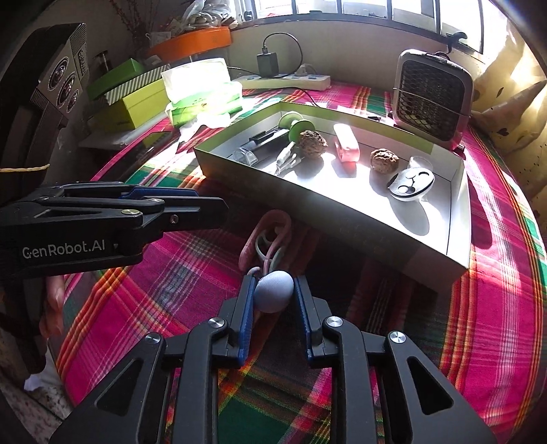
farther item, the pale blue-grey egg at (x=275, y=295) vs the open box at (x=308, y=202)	The open box.
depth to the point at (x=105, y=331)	11.5 centimeters.
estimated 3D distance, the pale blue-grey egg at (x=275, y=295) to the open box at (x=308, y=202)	6.5 centimeters.
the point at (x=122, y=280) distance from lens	14.5 centimeters.
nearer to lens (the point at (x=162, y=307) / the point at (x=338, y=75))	The point at (x=162, y=307).
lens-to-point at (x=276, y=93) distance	39.0 centimeters.
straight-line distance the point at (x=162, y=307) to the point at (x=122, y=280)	5.4 centimeters.
